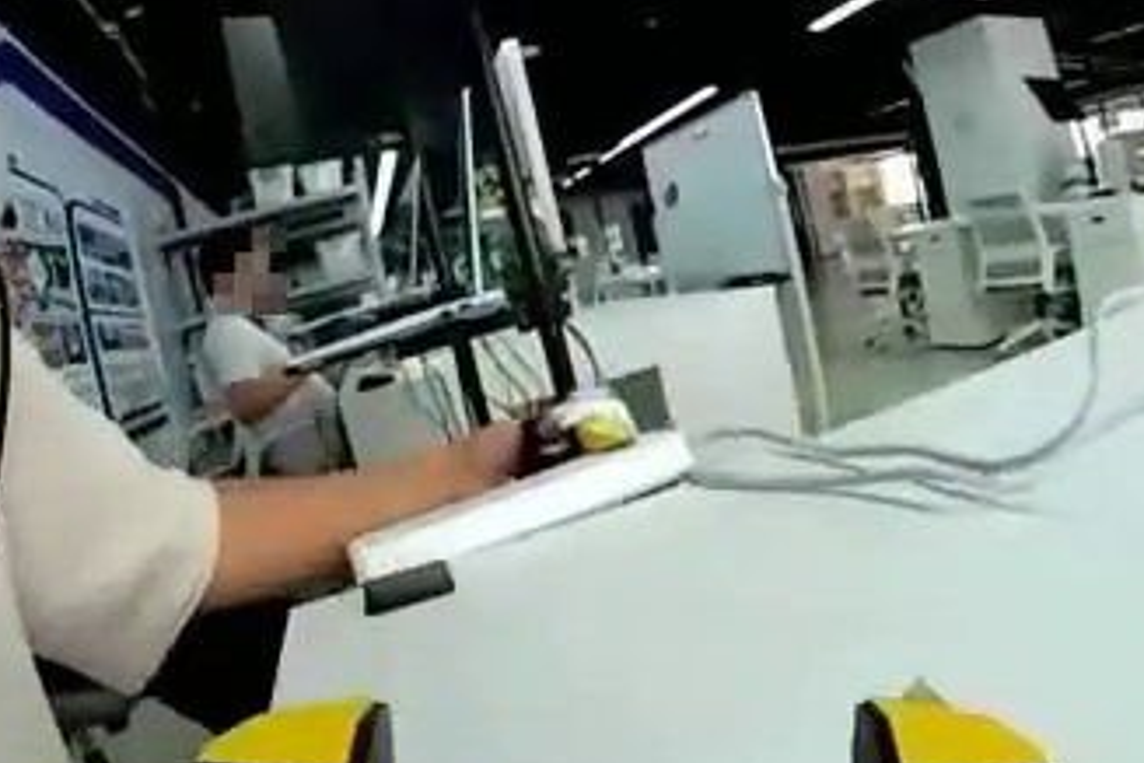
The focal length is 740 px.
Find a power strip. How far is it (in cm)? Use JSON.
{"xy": [596, 484], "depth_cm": 44.7}
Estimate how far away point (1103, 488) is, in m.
0.28
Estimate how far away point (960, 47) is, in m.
5.25
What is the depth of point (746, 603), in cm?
28.3
